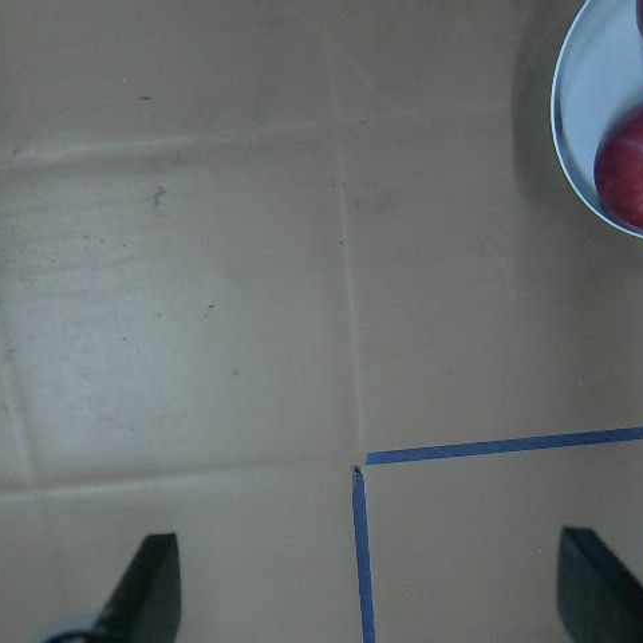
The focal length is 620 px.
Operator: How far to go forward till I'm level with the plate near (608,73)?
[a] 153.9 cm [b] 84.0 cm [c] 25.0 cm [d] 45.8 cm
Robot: [c] 25.0 cm
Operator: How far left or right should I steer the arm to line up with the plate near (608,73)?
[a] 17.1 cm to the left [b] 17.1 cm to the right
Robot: [b] 17.1 cm to the right
